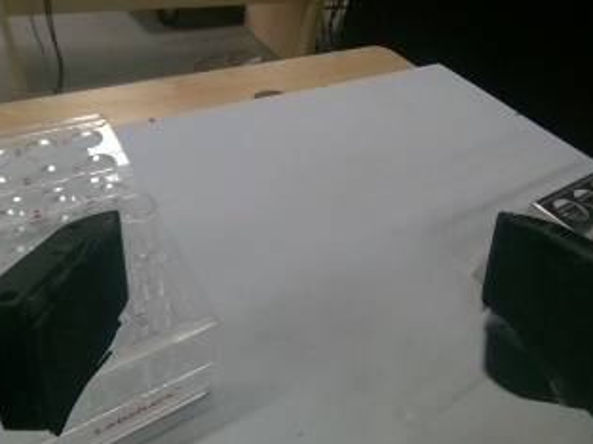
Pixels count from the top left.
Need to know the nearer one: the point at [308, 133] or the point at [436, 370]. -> point at [436, 370]
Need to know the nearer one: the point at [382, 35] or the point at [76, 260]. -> point at [76, 260]
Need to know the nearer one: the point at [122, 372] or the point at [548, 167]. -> point at [122, 372]
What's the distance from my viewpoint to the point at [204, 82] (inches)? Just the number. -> 18.4
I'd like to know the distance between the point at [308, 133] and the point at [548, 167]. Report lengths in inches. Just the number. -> 9.7
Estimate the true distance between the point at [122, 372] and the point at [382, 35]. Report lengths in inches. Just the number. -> 54.9
